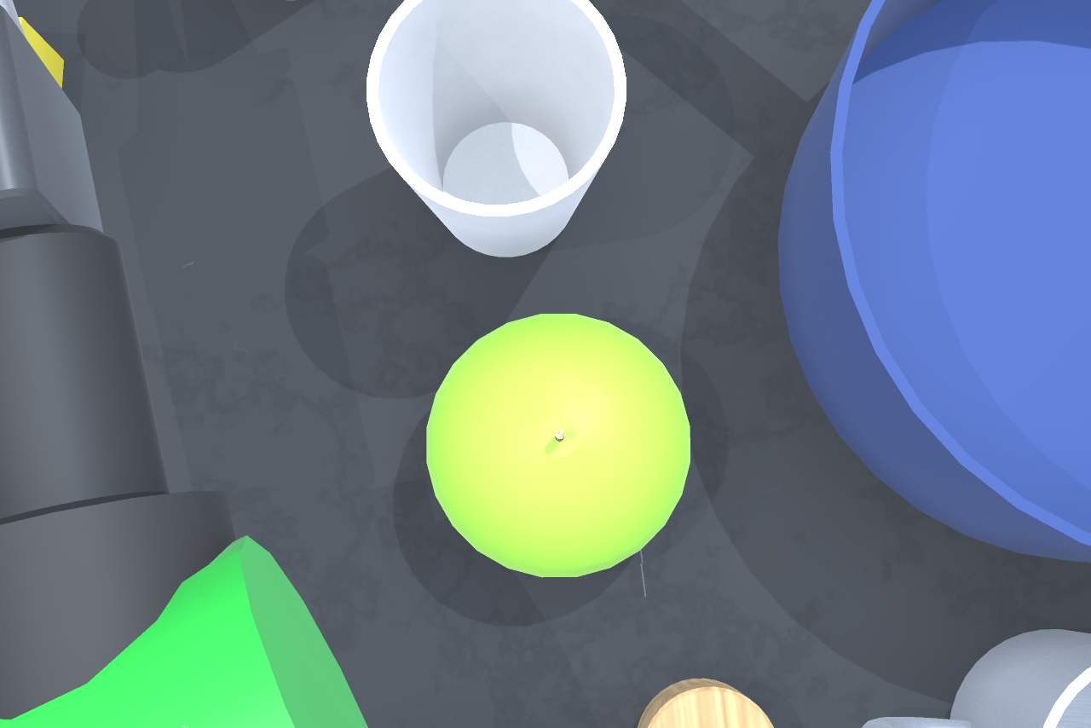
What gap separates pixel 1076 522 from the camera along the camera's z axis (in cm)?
51.7

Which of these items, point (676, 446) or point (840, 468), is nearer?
point (676, 446)

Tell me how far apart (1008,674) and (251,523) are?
0.234 metres

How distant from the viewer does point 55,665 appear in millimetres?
343

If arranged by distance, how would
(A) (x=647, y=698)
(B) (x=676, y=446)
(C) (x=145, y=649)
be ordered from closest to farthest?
(C) (x=145, y=649), (B) (x=676, y=446), (A) (x=647, y=698)

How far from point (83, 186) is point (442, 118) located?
12.2cm

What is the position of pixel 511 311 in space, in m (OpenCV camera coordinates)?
(-0.011, -0.017, 0.528)

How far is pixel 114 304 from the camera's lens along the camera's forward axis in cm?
38.2

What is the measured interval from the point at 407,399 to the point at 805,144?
14.7cm

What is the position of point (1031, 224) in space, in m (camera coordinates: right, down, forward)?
(0.155, -0.045, 0.528)

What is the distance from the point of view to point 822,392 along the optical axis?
50.8 centimetres

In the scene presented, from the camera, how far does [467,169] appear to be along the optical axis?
1.737 feet

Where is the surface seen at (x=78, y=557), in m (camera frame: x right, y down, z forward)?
(-0.098, 0.041, 0.348)

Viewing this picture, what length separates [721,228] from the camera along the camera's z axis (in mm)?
531

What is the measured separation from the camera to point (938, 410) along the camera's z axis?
521mm

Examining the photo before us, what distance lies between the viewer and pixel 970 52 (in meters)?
0.534

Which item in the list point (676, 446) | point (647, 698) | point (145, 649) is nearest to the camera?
point (145, 649)

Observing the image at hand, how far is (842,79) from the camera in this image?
1.374 feet

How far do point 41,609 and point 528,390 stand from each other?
0.512 ft

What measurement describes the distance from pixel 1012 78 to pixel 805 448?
13.8cm

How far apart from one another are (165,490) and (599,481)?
0.124 meters

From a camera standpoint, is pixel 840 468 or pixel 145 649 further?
pixel 840 468
